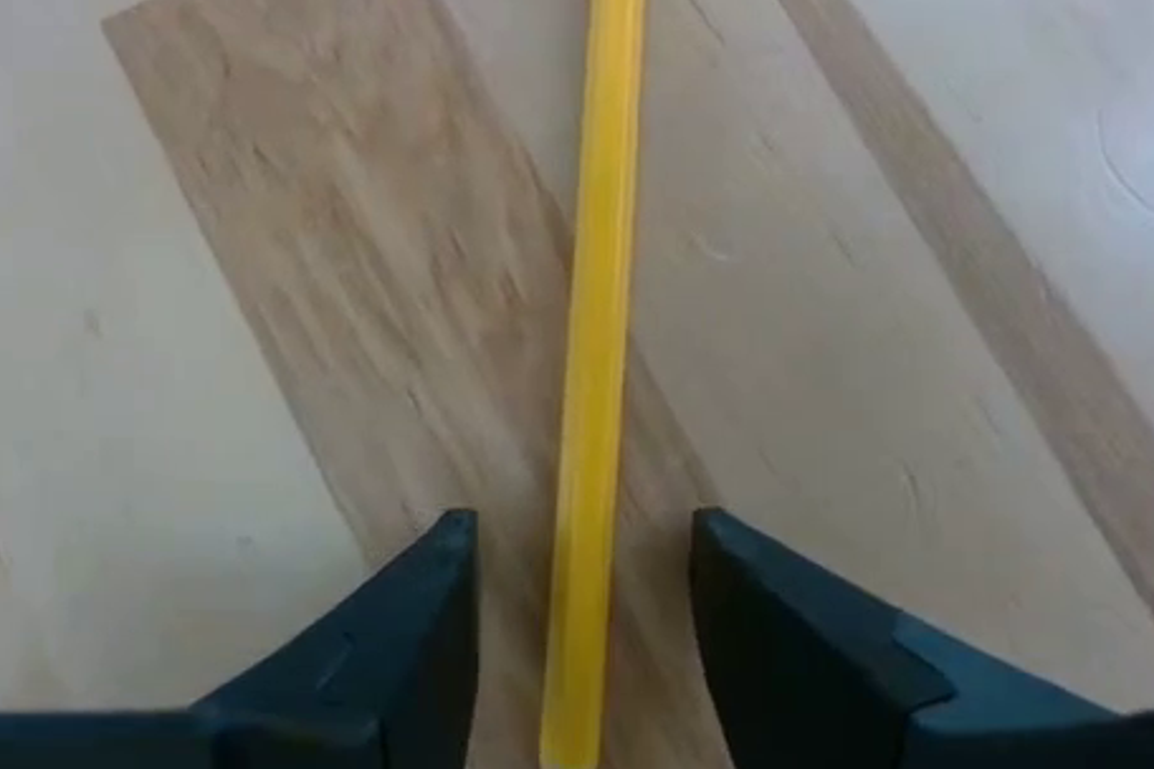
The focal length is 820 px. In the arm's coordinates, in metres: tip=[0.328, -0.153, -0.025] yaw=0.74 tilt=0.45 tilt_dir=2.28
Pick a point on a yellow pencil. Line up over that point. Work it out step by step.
Yellow pencil: at (595, 327)
Going straight down, the gripper lands at: (582, 551)
Gap right in the image ≈ 0.003 m
Gap up in the image ≈ 0.030 m
Image right, in the arm's axes = (cos(yaw), sin(yaw)) = (cos(0.74), sin(0.74)) = (0.738, 0.674)
Image up, in the arm's axes = (-sin(yaw), cos(yaw)) = (-0.674, 0.738)
Move = gap right * image right + gap up * image up = 0.003 * (0.738, 0.674) + 0.030 * (-0.674, 0.738) = (-0.018, 0.024) m
New position = tip + move = (0.328, -0.153) + (-0.018, 0.024) = (0.310, -0.129) m
Length of the move = sqrt((-0.018)^2 + 0.024^2) = 0.030 m
Lined up to begin with (within 0.02 m)? 0.030 >= 0.02, so no
